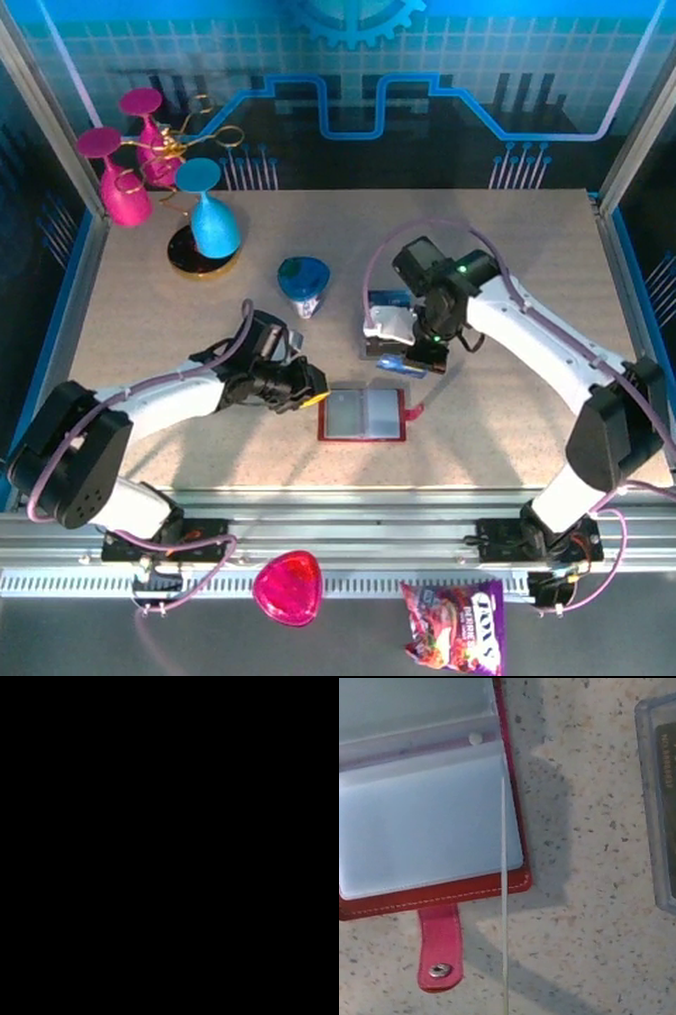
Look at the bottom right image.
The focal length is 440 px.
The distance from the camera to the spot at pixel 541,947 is 23.6 centimeters.
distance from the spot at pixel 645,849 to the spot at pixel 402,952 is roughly 14.0 centimeters
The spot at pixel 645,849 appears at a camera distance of 22.9 centimeters.
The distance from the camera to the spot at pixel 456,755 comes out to 21.2 centimeters.
